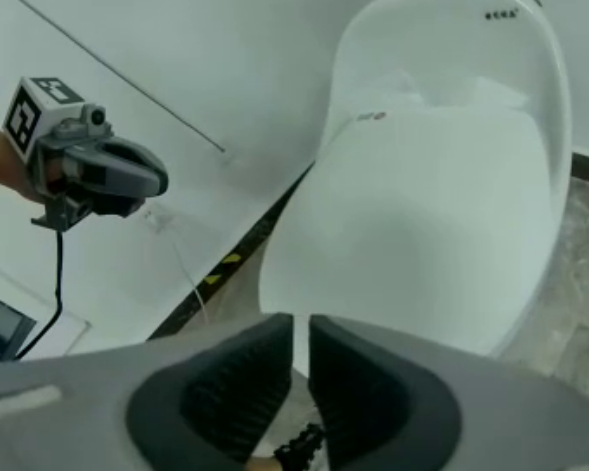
Point 338,106 is how far from the camera in millimeters?
Approximately 485 millimetres.
Which is nearest the camera out of point 141,174 and point 475,109?
Point 141,174.
dist point 89,16 to point 63,170 in millimeters?
Approximately 724 millimetres.
Please report the distance between the lens and point 89,16. Measure in millimeters.
Approximately 477 millimetres.
If I'm looking through this camera, how far away is point 103,71 in millimeters?
Approximately 583 millimetres.
camera to point 291,87 distance pls
Measure in millimeters.
Approximately 924 millimetres.
Find the distance between point 63,170 and the camera. Measure in millimeters.
Approximately 202 millimetres.
How far is it from point 103,71 over to point 338,106 in millimeters?
Approximately 709 millimetres.
